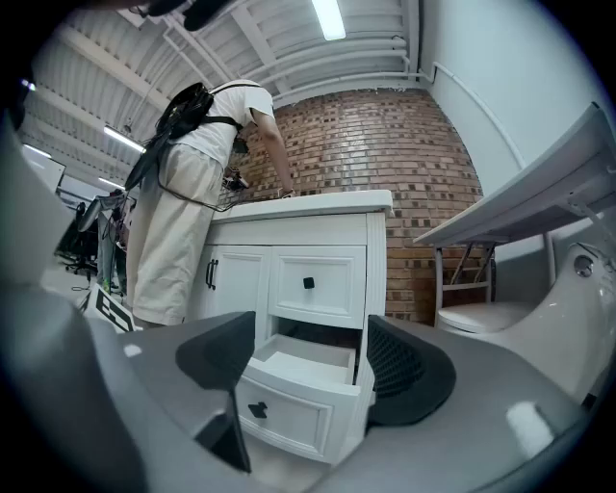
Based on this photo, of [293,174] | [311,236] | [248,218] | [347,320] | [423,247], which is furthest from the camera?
[293,174]

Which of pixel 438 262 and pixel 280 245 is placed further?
pixel 438 262

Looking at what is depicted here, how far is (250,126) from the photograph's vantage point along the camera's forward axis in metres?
1.510

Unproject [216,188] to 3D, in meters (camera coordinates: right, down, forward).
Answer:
(-0.408, -0.247, 0.551)

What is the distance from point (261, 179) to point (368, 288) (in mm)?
1245

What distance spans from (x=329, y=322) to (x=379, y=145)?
1148 millimetres

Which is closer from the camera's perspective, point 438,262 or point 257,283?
point 257,283

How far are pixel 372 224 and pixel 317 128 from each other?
4.045 ft

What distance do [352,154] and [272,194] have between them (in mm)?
681

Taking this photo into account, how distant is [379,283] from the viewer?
333 millimetres

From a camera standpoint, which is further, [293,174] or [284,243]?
[293,174]

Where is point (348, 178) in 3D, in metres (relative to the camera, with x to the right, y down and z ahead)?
(0.266, -0.444, 0.912)

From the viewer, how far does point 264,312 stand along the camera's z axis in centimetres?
42.5

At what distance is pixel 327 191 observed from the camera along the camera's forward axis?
948 mm

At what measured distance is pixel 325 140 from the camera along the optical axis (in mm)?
1041

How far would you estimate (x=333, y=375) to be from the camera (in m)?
0.304

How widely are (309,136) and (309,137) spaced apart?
0.014m

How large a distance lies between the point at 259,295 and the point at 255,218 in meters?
0.264

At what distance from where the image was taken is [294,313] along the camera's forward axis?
388 millimetres

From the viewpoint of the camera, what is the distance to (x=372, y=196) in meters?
0.347

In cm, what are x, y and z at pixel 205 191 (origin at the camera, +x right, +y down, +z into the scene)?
(-41.8, -21.5, 49.4)

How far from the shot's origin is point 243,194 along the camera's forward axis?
124.7cm

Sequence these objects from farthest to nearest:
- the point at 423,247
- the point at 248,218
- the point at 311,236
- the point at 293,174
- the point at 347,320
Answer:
the point at 293,174 > the point at 423,247 > the point at 248,218 > the point at 311,236 > the point at 347,320
